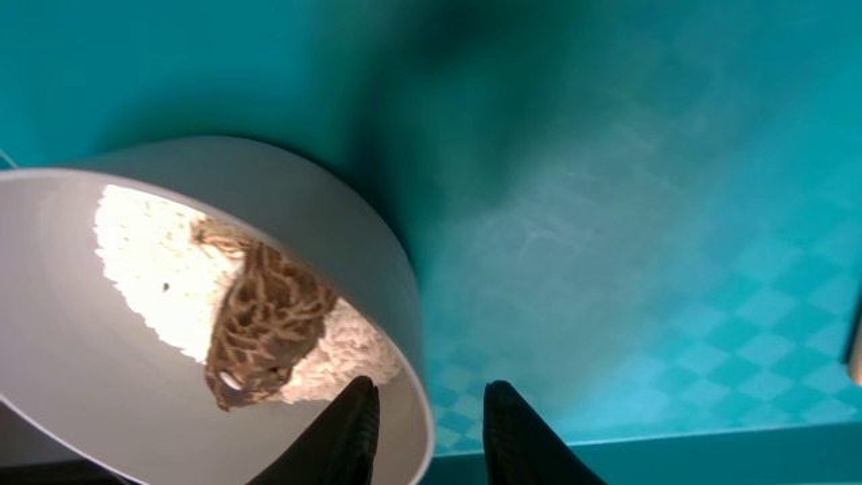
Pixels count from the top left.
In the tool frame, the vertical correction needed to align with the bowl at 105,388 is 2.7 cm down.
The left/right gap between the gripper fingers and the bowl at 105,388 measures 10.0 cm left.
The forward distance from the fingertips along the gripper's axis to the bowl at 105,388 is 2.9 cm.
